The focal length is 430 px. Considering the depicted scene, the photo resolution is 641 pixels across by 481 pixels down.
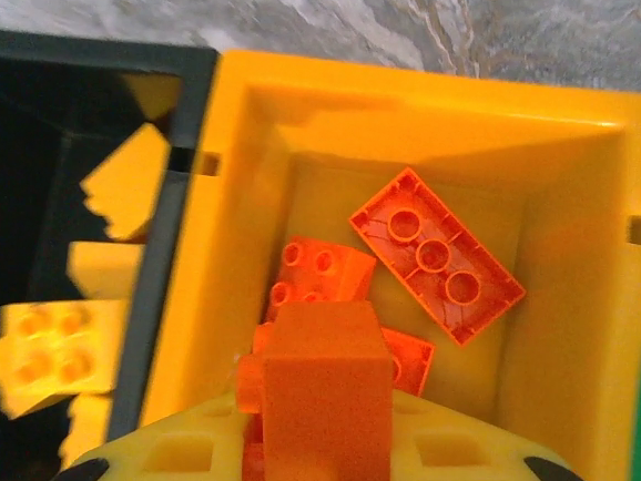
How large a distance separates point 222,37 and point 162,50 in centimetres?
9.6

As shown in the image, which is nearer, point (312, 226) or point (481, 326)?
point (481, 326)

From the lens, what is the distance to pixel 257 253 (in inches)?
6.02

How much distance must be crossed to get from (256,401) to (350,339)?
17 millimetres

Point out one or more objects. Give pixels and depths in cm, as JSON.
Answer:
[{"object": "yellow-orange bin", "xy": [576, 314], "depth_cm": 12.0}, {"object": "black bin", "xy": [172, 202], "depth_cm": 12.2}, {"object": "orange-red brick", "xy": [327, 392], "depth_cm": 5.6}]

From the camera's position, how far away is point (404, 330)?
7.07 inches

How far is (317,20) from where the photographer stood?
0.207 m

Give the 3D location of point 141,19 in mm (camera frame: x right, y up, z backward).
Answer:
(-92, 114, -221)

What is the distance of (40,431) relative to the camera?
19.8 cm

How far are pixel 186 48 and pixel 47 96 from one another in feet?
0.238

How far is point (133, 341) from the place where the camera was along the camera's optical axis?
0.118m

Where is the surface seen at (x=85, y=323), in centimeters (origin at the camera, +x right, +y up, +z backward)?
(-8.2, -2.9, -14.9)

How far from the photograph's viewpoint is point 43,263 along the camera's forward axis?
0.671 ft

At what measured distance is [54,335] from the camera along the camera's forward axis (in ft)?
0.490

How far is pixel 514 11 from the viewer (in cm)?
19.5

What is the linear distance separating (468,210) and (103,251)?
0.487ft

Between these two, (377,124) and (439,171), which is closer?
(377,124)

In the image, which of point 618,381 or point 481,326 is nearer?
point 618,381
